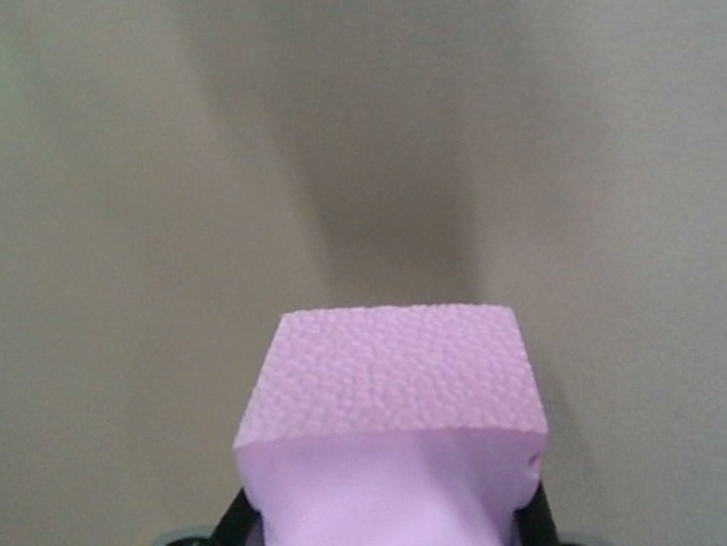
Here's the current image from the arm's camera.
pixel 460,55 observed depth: 0.236 m
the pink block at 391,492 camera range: 0.132 m
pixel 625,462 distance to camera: 0.249 m
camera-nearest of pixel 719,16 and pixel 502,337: pixel 502,337
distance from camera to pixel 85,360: 0.351 m
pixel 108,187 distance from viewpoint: 0.317 m
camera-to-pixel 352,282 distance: 0.277 m
